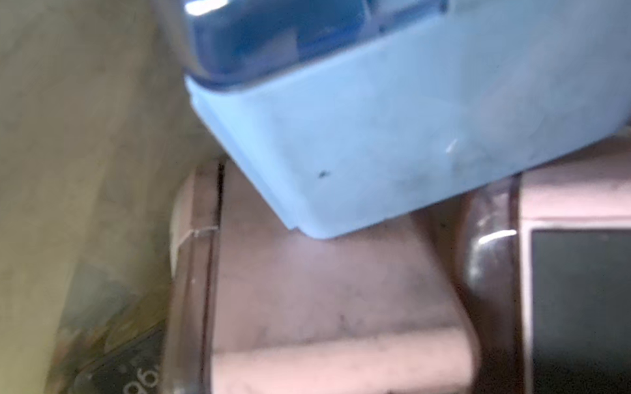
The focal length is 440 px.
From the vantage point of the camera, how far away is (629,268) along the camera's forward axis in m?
0.077

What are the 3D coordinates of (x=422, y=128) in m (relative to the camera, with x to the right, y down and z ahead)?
(0.017, -0.010, 0.069)

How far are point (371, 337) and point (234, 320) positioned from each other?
25 mm

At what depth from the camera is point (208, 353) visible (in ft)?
0.247

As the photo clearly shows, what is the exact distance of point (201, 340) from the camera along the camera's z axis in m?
0.078

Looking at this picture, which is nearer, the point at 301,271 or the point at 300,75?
the point at 300,75

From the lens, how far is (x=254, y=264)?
0.290 ft

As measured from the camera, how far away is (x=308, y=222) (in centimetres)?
8.6

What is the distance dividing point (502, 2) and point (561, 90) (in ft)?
0.074

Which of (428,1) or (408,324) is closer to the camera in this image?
(428,1)

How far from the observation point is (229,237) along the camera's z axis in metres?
0.094

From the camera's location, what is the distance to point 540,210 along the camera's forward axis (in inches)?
3.12

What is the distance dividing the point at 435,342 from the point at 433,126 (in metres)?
0.034

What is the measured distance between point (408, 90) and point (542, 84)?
0.022 meters

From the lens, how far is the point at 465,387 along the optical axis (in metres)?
0.074

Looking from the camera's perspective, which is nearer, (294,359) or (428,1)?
(428,1)

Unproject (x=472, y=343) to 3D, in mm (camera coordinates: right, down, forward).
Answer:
(28, 24, 76)

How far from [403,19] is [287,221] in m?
0.046

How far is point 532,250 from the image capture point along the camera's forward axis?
0.264 ft

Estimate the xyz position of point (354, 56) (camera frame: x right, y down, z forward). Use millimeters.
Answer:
(5, -16, 56)
